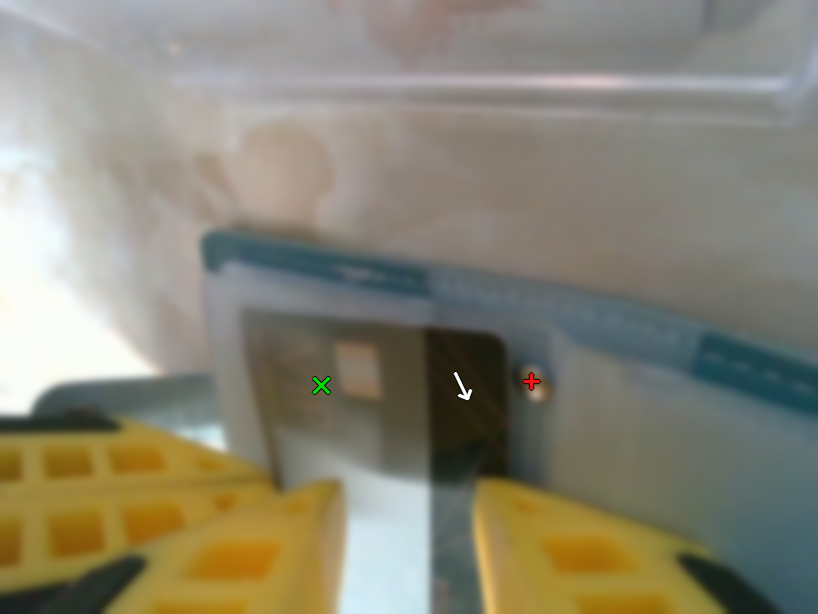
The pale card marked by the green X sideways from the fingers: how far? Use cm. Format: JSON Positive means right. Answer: {"right_cm": -1.8}
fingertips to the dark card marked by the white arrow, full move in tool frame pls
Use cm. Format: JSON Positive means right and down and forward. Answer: {"right_cm": 0.9, "down_cm": -2.2, "forward_cm": 0.2}
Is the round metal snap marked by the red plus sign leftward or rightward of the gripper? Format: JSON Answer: {"answer": "right"}
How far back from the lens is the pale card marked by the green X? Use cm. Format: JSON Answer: {"answer_cm": 10.0}
